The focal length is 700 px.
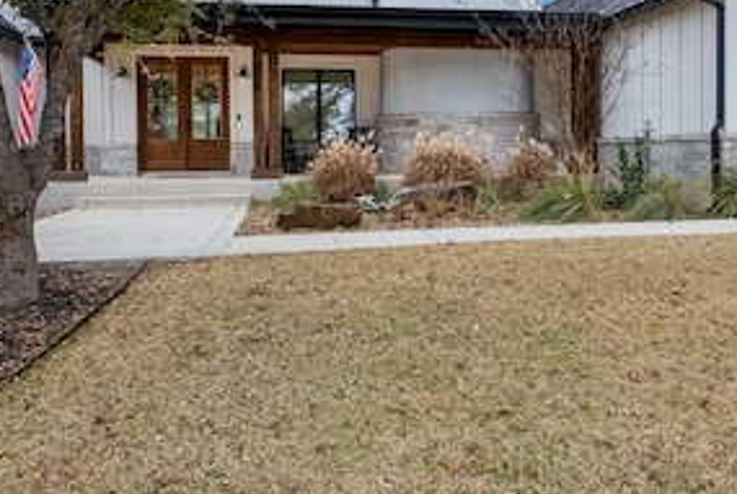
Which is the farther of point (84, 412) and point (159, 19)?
point (159, 19)

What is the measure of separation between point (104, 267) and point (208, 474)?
4114 millimetres

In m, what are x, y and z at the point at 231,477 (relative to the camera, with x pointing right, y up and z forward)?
(-0.51, -0.86, 2.90)

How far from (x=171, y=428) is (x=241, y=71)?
38.5 ft

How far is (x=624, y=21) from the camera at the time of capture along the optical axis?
38.5 feet

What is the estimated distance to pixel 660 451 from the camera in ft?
9.56

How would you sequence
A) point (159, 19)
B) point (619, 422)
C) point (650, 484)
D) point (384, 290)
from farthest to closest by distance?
point (159, 19) > point (384, 290) > point (619, 422) > point (650, 484)

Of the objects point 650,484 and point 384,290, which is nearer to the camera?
point 650,484

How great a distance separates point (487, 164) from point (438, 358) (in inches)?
256

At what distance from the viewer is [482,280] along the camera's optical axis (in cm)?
567

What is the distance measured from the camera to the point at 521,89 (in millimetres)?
13869

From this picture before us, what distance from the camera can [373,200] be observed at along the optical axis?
9934 mm

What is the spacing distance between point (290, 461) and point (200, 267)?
3.75m

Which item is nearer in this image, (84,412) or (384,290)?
(84,412)

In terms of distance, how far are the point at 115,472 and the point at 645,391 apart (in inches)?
94.6

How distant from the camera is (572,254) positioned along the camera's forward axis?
6521 mm

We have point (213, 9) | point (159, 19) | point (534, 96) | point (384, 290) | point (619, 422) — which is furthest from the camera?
point (534, 96)

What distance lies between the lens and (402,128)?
45.9ft

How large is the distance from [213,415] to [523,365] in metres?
1.63

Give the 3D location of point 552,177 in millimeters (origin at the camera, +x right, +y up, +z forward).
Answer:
(2632, 1024, 9761)

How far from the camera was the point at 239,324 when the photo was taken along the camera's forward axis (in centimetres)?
481

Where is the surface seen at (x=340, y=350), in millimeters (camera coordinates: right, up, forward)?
(-149, -575, 4254)

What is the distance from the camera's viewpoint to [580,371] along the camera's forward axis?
149 inches
